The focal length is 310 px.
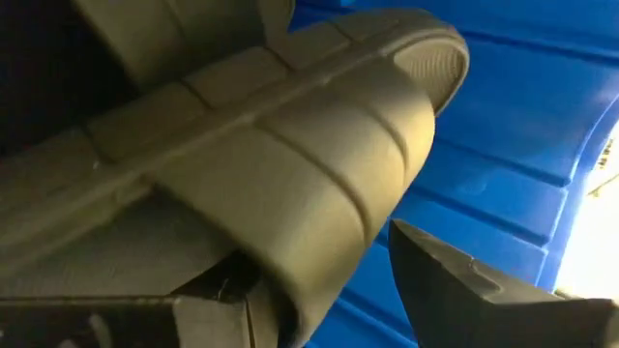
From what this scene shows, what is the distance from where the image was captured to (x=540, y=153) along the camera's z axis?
15.4cm

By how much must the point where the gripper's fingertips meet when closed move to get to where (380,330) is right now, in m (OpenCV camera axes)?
(0.023, 0.055, 0.041)

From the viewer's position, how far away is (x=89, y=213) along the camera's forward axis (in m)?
0.073

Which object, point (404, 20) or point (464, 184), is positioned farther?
point (464, 184)

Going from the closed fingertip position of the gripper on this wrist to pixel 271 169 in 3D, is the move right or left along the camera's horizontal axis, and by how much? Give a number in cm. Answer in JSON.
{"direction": "left", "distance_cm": 2.0}

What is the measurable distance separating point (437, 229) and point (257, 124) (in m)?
0.119

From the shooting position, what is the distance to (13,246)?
0.067 meters

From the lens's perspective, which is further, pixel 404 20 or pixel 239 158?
pixel 404 20

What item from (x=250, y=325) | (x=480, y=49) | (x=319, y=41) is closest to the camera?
(x=250, y=325)

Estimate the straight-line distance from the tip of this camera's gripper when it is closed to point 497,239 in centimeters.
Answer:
9.1

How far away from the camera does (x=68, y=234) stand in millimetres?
72

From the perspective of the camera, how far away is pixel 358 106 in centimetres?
8.8

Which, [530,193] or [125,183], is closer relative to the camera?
[125,183]

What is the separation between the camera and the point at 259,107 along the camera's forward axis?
0.083 meters

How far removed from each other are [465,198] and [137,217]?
5.88 inches

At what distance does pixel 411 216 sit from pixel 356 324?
62 mm

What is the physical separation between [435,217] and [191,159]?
0.426 feet

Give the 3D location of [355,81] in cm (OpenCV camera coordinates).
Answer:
(1.3, -2.8, 9.2)

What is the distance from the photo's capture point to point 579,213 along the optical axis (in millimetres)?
152

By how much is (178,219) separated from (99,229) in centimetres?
1.8

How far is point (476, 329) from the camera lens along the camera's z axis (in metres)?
0.060

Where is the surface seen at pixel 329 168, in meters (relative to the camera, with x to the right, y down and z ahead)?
(0.004, -0.002, 0.078)

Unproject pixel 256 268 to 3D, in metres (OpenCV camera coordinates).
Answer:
(-0.012, 0.020, 0.069)

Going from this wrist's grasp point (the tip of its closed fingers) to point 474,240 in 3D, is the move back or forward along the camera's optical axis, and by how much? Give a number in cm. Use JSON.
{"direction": "forward", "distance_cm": 4.5}

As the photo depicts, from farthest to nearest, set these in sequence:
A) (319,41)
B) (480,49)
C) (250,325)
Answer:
(480,49) → (319,41) → (250,325)

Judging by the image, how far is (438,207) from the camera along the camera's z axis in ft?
0.538
